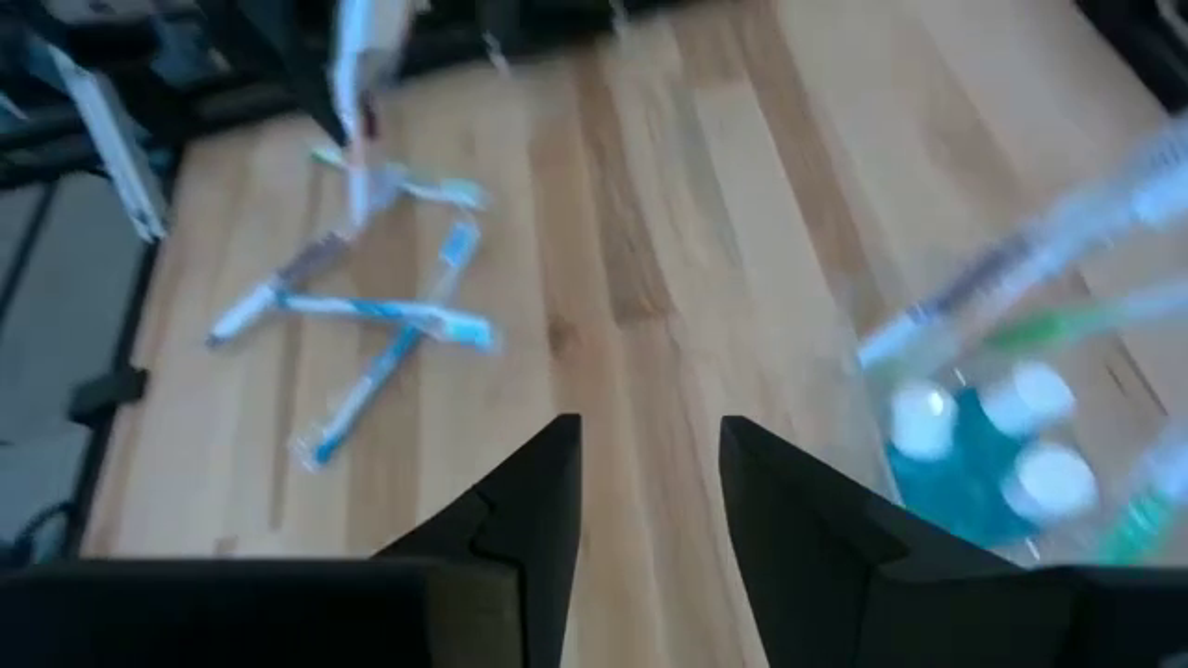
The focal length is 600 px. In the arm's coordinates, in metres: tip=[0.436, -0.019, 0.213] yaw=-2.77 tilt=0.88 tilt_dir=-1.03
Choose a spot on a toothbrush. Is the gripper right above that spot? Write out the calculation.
Toothbrush: pixel (459, 247)
Where the gripper would land: (705, 584)
Offset right in the image ≈ -0.156 m
Offset up in the image ≈ 0.228 m
Image right, in the arm's axes = (cos(yaw), sin(yaw)) = (cos(-2.77), sin(-2.77)) = (-0.932, -0.363)
Image up, in the arm's axes = (-sin(yaw), cos(yaw)) = (0.363, -0.932)
Move = offset right × image right + offset up × image up = -0.156 × (-0.932, -0.363) + 0.228 × (0.363, -0.932) = (0.228, -0.156) m
New position = tip + move = (0.436, -0.019) + (0.228, -0.156) = (0.664, -0.175) m
Length of the move = √(0.228² + (-0.156)²) = 0.276 m
Lined up (within 0.02 m)? 0.276 ≥ 0.02, so no
